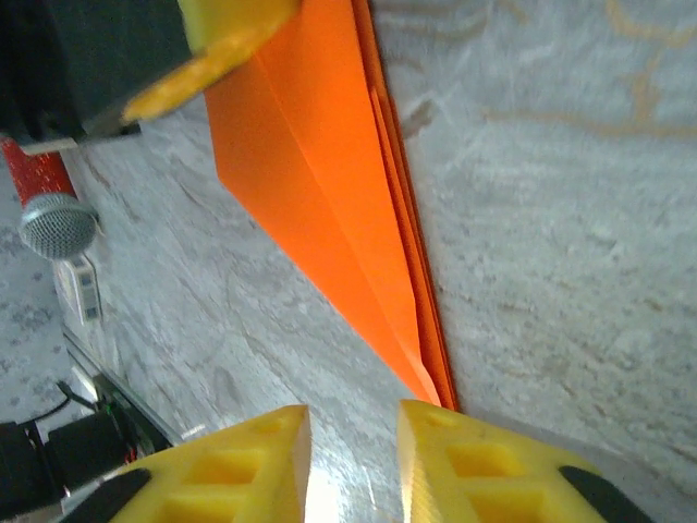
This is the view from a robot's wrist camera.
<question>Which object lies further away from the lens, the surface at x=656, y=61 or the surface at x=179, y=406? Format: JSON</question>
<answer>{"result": "surface at x=179, y=406"}</answer>
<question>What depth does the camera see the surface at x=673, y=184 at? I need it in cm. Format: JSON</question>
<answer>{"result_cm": 7.2}</answer>
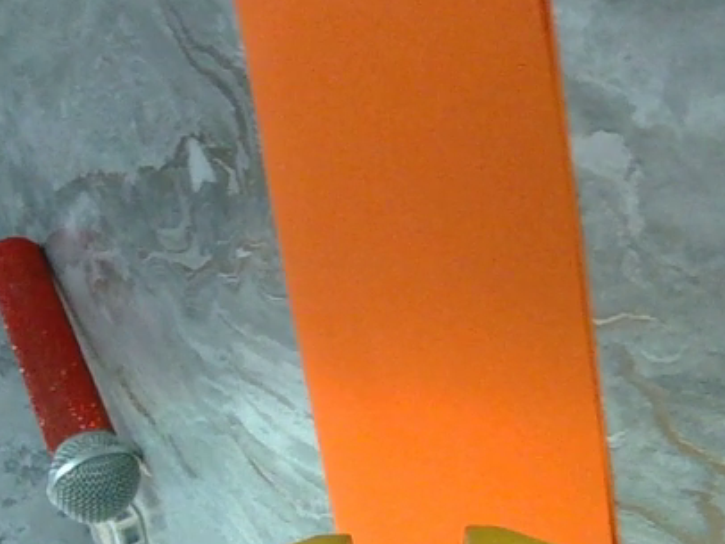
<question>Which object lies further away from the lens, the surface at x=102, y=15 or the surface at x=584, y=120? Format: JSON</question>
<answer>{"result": "surface at x=102, y=15"}</answer>
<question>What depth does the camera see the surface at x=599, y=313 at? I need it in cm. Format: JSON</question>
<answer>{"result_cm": 11.3}</answer>
